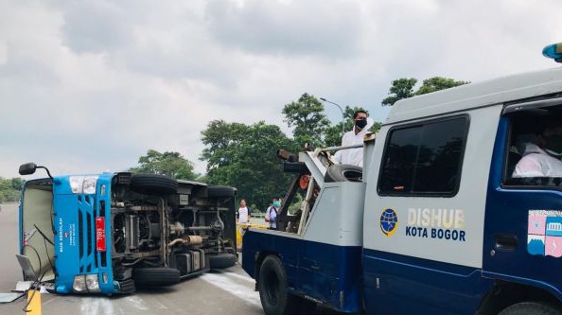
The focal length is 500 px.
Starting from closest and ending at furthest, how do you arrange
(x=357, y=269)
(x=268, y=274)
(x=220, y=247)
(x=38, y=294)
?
(x=357, y=269), (x=268, y=274), (x=38, y=294), (x=220, y=247)

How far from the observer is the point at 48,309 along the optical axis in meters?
7.33

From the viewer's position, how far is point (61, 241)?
8.31 metres

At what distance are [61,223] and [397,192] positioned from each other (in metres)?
6.09

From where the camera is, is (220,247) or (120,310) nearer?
(120,310)

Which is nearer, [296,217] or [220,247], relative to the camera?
[296,217]

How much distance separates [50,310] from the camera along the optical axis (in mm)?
7266

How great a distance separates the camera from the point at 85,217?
8.23 meters

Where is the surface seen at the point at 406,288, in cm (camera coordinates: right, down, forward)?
(112, 118, 445)

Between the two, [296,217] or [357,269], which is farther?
[296,217]

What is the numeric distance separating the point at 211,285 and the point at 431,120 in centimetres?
622

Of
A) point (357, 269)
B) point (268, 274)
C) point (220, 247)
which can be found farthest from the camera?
point (220, 247)

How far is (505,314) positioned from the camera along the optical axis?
3545mm

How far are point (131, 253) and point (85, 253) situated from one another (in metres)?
0.76

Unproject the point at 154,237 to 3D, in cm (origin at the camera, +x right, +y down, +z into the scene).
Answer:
(-235, 150, 927)

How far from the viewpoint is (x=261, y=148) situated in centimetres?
4941

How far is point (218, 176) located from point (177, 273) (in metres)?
48.1

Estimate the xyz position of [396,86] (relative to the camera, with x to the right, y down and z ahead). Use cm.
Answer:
(813, -498, 3470)

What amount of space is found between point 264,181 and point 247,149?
11.7ft

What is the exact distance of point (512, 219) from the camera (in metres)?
3.54

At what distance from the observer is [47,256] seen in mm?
9515

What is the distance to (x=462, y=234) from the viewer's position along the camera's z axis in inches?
155

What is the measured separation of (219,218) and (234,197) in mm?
563
